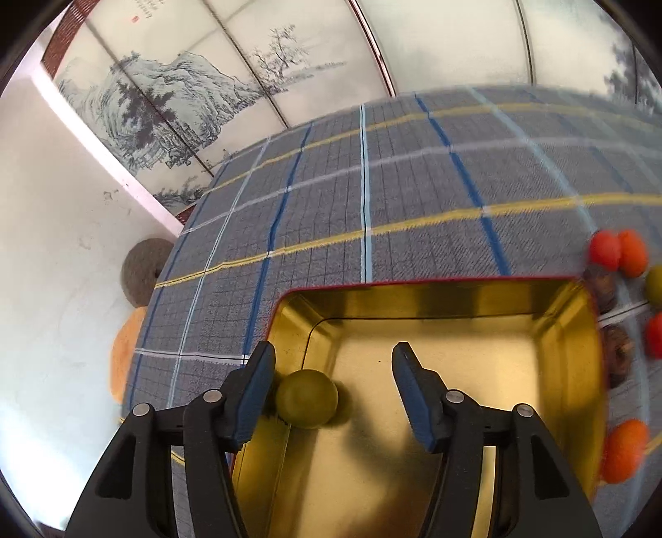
Along the viewing direction, how far away is the spot at (286, 333)?
A. 11 centimetres
B. 15 centimetres
Answer: B. 15 centimetres
If I'm looking through this camera, how far away is the gold tin located at (455, 298)?
A. 12 centimetres
B. 5 centimetres
C. 8 centimetres
D. 3 centimetres
Answer: A. 12 centimetres
Compute the depth of the spot at (197, 99) in camera coordinates.
A. 49 centimetres
B. 20 centimetres
C. 77 centimetres
D. 32 centimetres
Answer: C. 77 centimetres
